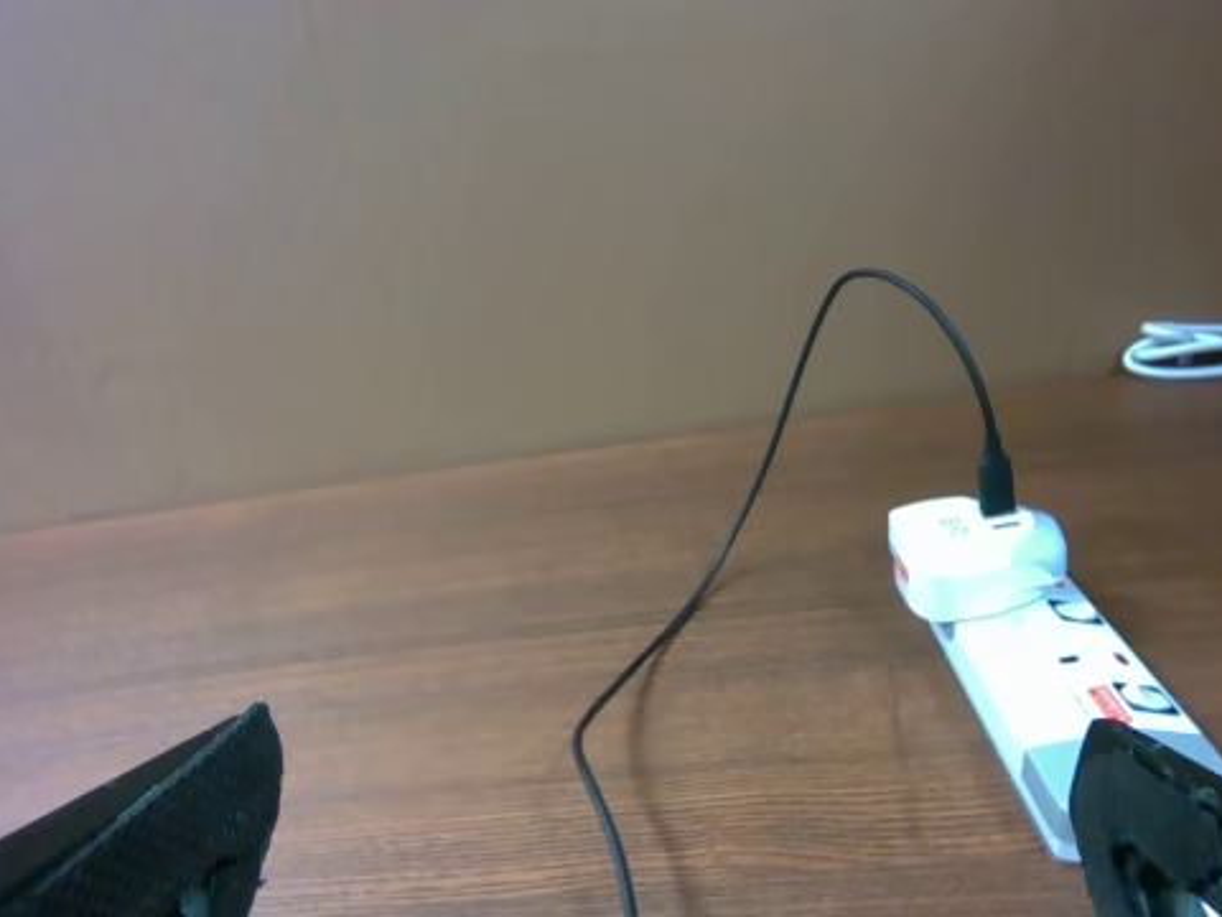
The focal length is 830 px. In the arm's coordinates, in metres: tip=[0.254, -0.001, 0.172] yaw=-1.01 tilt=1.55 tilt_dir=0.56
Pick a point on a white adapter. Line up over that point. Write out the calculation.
White adapter: pixel (976, 551)
Where the gripper would land: below the image
Error right in the image ~ 0.106 m
Error up in the image ~ 0.223 m
Image right, in the arm's axes = (cos(yaw), sin(yaw)) = (cos(-1.01), sin(-1.01)) = (0.532, -0.847)
Image up, in the arm's axes = (-sin(yaw), cos(yaw)) = (0.847, 0.532)
Move = error right * image right + error up * image up = 0.106 * (0.532, -0.847) + 0.223 * (0.847, 0.532) = (0.245, 0.029) m
New position = tip + move = (0.254, -0.001) + (0.245, 0.029) = (0.499, 0.028) m
Distance to move = sqrt(0.245**2 + 0.029**2) = 0.247 m
Lined up already (within 0.02 m)? 0.247 >= 0.02, so no
